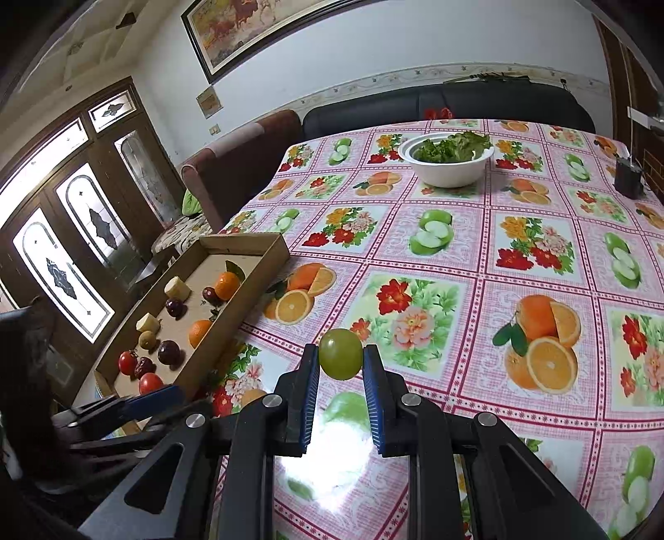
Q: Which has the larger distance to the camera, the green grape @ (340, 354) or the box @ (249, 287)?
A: The box.
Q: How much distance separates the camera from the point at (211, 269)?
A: Approx. 37.3 centimeters.
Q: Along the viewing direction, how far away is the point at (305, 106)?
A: Approx. 159.3 centimeters.
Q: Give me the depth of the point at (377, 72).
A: Approx. 121.5 centimeters.
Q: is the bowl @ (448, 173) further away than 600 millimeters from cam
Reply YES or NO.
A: NO.
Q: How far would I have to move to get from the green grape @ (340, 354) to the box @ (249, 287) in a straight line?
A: Approx. 18.7 centimeters.
